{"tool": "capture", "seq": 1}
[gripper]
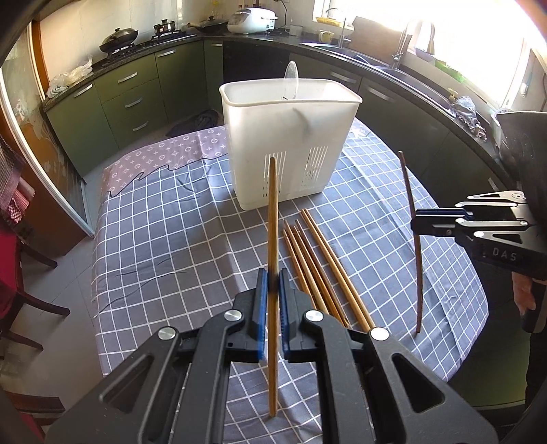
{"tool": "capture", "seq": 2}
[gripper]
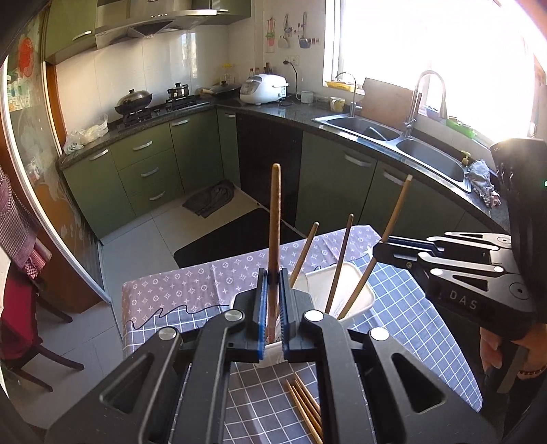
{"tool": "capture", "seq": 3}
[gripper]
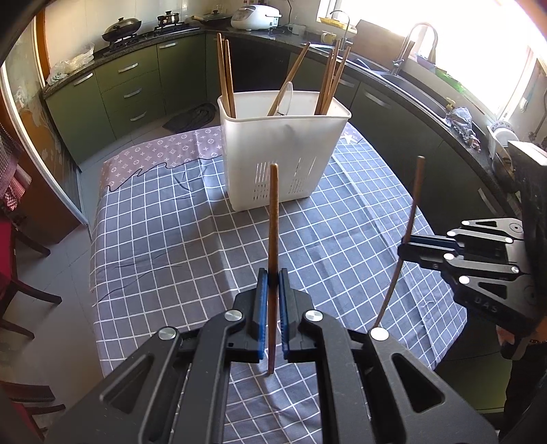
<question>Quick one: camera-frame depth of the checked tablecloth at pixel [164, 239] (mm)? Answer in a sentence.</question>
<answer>It's roughly 270 millimeters from the lens.</answer>
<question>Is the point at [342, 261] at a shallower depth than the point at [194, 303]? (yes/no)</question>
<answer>No</answer>
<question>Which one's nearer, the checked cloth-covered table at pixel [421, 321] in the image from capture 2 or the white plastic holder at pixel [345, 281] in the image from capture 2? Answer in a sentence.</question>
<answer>The nearer one is the white plastic holder.</answer>
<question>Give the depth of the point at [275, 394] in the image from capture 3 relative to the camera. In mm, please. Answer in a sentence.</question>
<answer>It's about 186 millimeters away.</answer>
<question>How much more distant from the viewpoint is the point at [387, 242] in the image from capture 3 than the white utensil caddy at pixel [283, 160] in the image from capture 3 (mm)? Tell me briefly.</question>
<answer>Estimated 75 millimeters.</answer>
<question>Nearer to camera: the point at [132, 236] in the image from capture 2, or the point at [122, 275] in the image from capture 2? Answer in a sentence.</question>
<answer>The closer one is the point at [122, 275] in the image from capture 2.</answer>
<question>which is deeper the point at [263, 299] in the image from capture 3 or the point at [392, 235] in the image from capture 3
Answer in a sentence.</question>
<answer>The point at [392, 235] in the image from capture 3 is deeper.</answer>
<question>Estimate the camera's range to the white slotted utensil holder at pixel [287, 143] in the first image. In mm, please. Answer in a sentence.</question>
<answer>It's 206 millimeters away.</answer>
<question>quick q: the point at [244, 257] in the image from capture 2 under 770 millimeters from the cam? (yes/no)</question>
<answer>Yes</answer>
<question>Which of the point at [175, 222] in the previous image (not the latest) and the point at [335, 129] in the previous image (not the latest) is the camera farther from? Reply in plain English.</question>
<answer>Probably the point at [175, 222] in the previous image (not the latest).</answer>
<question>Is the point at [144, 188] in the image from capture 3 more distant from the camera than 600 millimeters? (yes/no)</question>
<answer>No</answer>
